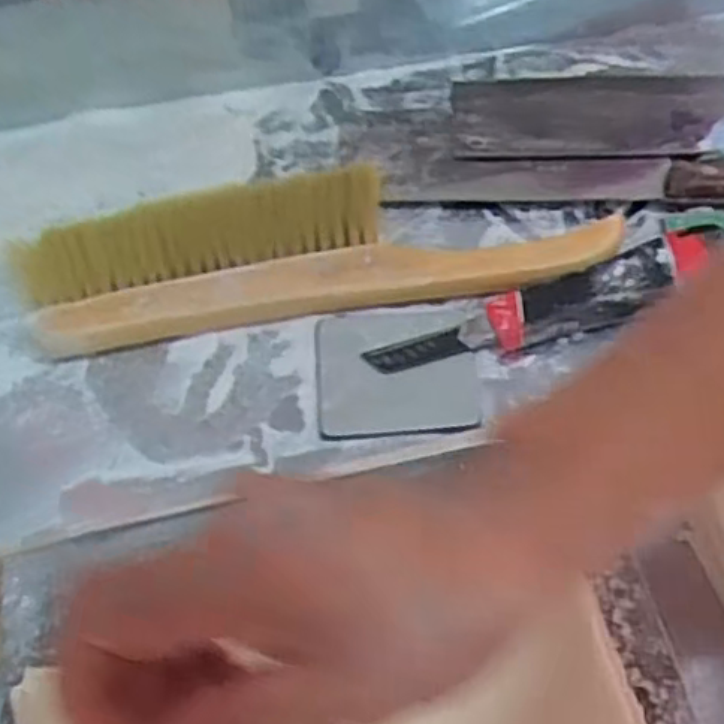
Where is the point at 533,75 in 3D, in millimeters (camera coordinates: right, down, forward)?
(120, -201, 652)

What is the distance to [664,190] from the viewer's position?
0.559 metres

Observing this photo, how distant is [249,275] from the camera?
51.7cm

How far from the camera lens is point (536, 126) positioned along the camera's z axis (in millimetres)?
595

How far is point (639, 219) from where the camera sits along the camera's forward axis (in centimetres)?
56.8

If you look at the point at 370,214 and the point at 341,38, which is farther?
the point at 341,38

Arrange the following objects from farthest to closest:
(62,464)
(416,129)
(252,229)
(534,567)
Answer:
(416,129) → (252,229) → (62,464) → (534,567)

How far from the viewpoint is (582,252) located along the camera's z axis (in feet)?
1.722

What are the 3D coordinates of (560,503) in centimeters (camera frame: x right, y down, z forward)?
(5.8, 4.2, 27.2)

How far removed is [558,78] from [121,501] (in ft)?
1.354

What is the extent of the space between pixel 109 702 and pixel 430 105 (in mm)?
467

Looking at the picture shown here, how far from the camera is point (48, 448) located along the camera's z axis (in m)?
0.488

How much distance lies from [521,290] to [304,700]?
0.983ft

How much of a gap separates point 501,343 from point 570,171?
0.468 ft

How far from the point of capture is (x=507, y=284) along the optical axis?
525 mm

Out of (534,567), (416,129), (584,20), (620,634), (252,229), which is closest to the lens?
(534,567)

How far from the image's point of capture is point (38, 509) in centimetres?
46.9

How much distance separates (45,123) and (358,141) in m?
0.204

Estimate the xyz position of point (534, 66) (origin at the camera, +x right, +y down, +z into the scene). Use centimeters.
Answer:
(12.3, -21.0, 65.9)

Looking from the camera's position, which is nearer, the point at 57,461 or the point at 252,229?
the point at 57,461

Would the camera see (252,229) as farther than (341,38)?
No

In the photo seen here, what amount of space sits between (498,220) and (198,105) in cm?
21.7

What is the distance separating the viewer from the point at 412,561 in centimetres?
25.1
